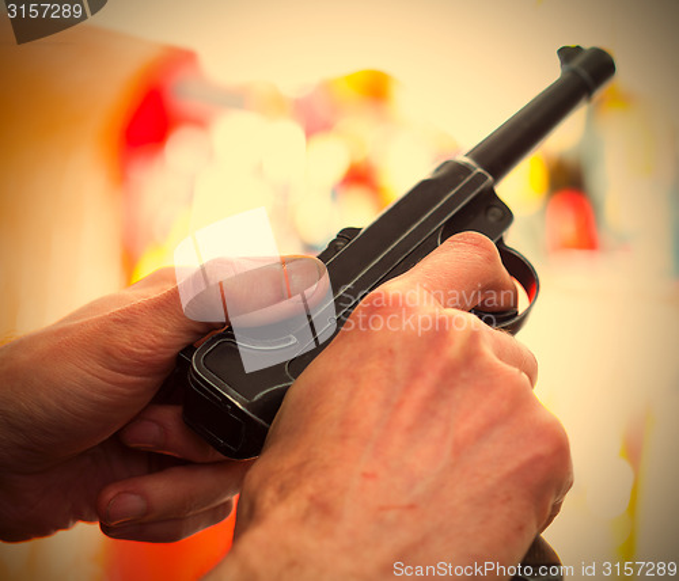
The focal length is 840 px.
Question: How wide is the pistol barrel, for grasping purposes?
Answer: 0.5 inches

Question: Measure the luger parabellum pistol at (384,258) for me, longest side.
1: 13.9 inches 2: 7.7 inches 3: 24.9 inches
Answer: 2

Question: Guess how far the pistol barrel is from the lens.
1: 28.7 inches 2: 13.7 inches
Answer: 2

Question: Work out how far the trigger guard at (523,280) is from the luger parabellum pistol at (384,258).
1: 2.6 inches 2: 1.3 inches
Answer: 1

